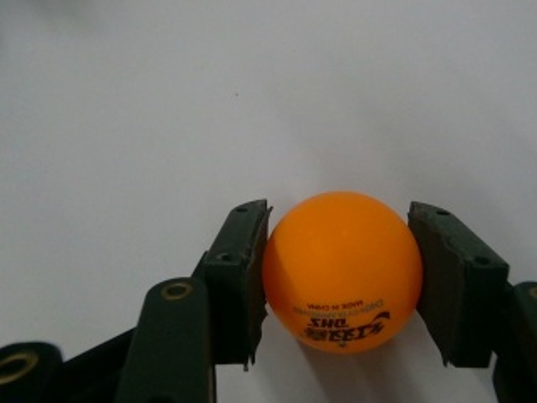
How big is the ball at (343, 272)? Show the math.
Real span: about 3.2 cm
Endpoints: (286, 215), (400, 329)
Span in pixels = sqrt((400 - 286)^2 + (329 - 215)^2) = 161 px
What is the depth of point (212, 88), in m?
0.154
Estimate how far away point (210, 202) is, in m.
0.134
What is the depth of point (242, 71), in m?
0.156
